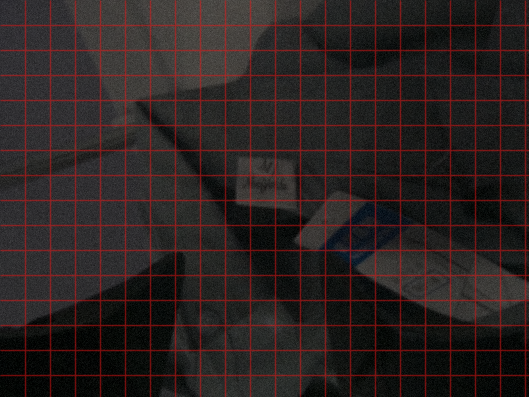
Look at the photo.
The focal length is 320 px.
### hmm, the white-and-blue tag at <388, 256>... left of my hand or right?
Right

